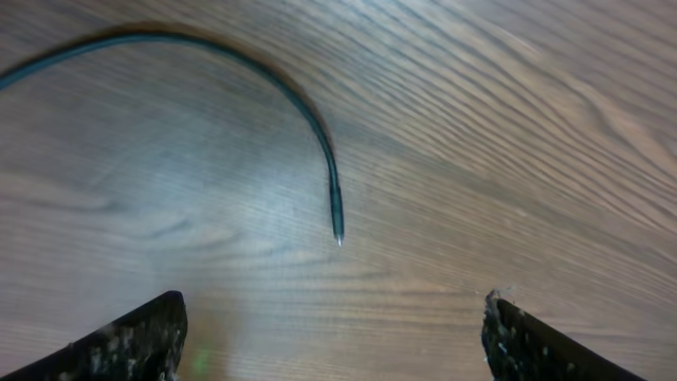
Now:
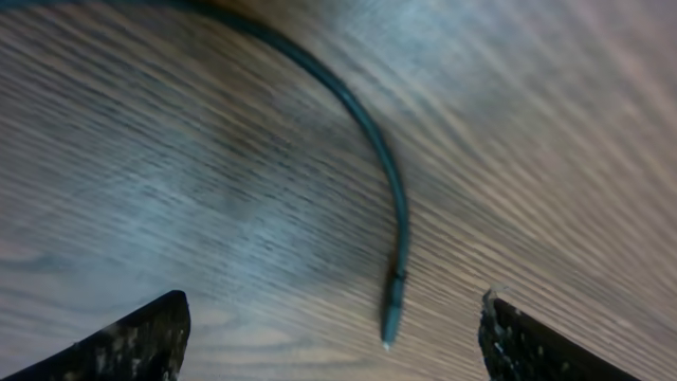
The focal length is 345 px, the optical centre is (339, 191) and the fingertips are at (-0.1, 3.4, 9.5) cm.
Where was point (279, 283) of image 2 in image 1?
[258, 206]
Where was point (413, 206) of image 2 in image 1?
[335, 143]
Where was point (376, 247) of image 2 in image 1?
[318, 174]
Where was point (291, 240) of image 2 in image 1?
[259, 175]
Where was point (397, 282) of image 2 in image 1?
[334, 195]
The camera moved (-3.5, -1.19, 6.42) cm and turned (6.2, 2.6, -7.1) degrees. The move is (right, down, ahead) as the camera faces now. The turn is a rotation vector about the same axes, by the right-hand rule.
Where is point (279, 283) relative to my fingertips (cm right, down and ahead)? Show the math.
Same point in image 1: (258, 206)
Lens distortion: small
Without the rotation = (258, 206) rotated by (-6.2, -2.6, 7.1) degrees = (237, 233)
Shift in y = 233 - 283 = -50 px
Pixels from centre = 233 - 191 = 42 px
Depth = (focal length × move down - pixels from centre × move ahead) / shift = (345 × (-1.19) - 42 × 6.42) / (-50) = (-410.55 - 269.64) / (-50) = -680.19 / (-50) = 13.6 cm
Right of the camera = (x - centre x) × depth / focal length = (279 - 339) × 13.6 / 345 = -2.4 cm
Down from the camera = (y - centre y) × depth / focal length = (283 - 191) × 13.6 / 345 = 3.6 cm
Offset = (right, down, depth) - fingertips = (-2.4, 3.6, 13.6) - (-0.1, 3.4, 9.5) = (-2.3, 0.2, 4.1) cm
Between the fingers? no
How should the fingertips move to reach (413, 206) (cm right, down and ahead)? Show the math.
Same point in image 1: (335, 143)
Lens distortion: small
Without the rotation = (335, 143) rotated by (-6.2, -2.6, 7.1) degrees = (323, 179)
Shift in x = 323 - 413 = -90 px
Pixels from centre = 323 - 339 = -16 px
Depth = (focal length × move right - pixels from centre × move ahead) / shift = (345 × (-3.5) - (-16) × 6.42) / (-90) = (-1207.5 - (-102.72)) / (-90) = -1104.78 / (-90) = 12.3 cm
Right of the camera = (x - centre x) × depth / focal length = (413 - 339) × 12.3 / 345 = 2.6 cm
Down from the camera = (y - centre y) × depth / focal length = (206 - 191) × 12.3 / 345 = 0.5 cm
Offset = (right, down, depth) - fingertips = (2.6, 0.5, 12.3) - (-0.1, 3.4, 9.5) = (2.7, -2.9, 2.8) cm
Between the fingers? no
